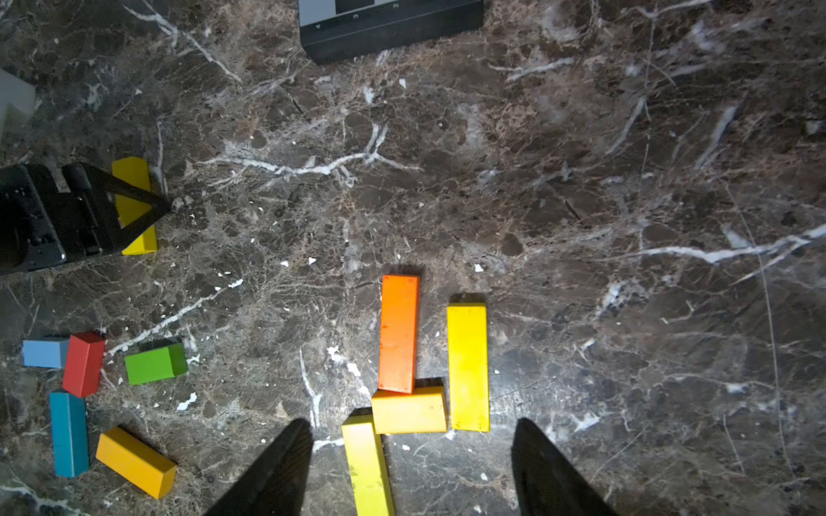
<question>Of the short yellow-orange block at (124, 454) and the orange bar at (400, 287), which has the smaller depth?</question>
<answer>The orange bar.</answer>
